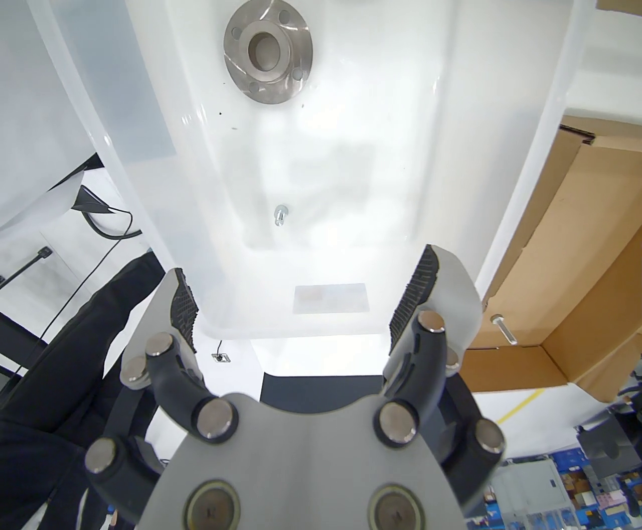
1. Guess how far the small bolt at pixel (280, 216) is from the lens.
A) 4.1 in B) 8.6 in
B) 8.6 in
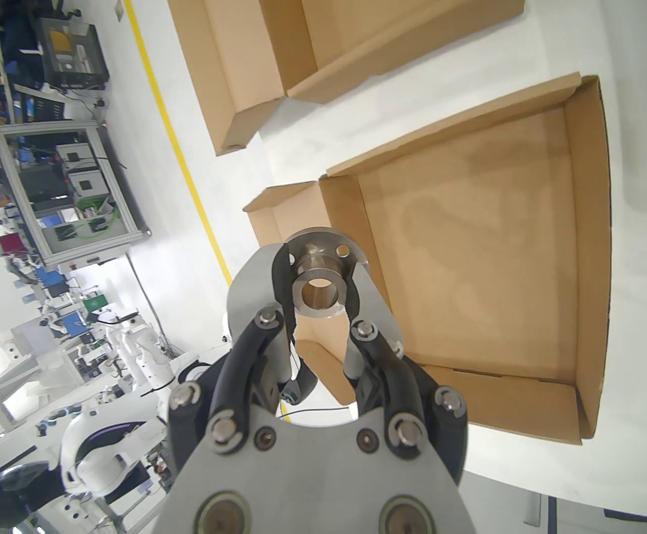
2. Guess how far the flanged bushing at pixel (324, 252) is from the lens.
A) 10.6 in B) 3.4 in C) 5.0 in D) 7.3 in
C) 5.0 in
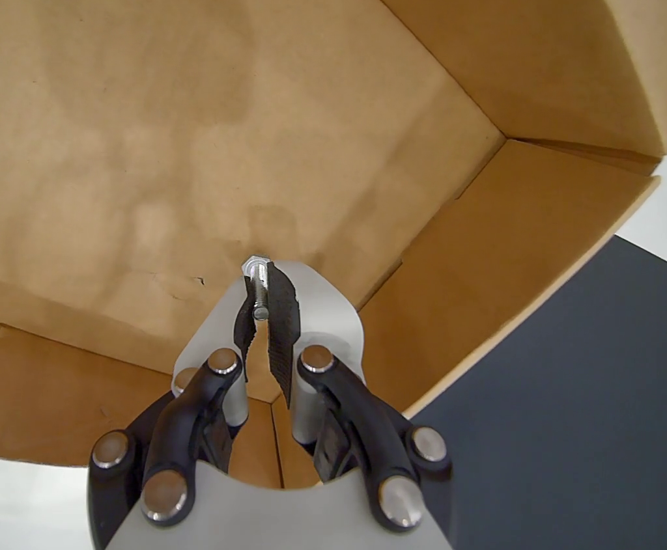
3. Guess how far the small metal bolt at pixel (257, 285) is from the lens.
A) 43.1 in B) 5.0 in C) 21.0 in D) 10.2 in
B) 5.0 in
